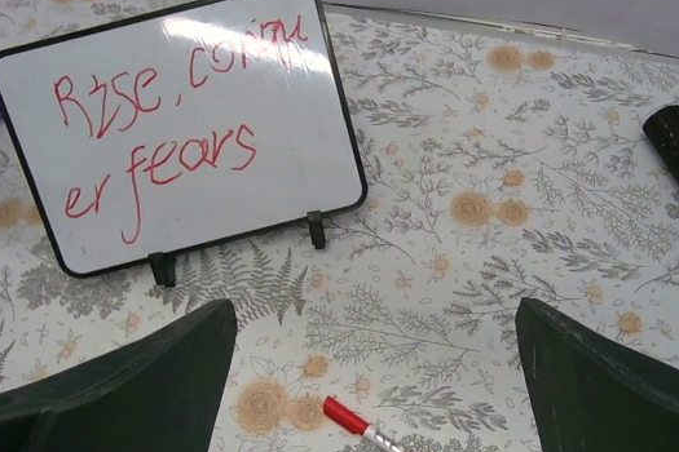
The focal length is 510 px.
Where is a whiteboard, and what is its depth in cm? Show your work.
Location: (183, 128)
Edges: (23, 168), (340, 88)
Apparent span = √((340 − 23)² + (168 − 88)²) = 327 px
Actual span ≈ 29.7 cm
Distance = focal length × actual span ÷ apparent span = 510 × 29.7 ÷ 327 = 46.3 cm
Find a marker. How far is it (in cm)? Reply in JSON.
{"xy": [347, 419], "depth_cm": 41.4}
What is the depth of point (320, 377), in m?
0.438
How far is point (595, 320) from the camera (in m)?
0.439
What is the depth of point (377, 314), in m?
0.459
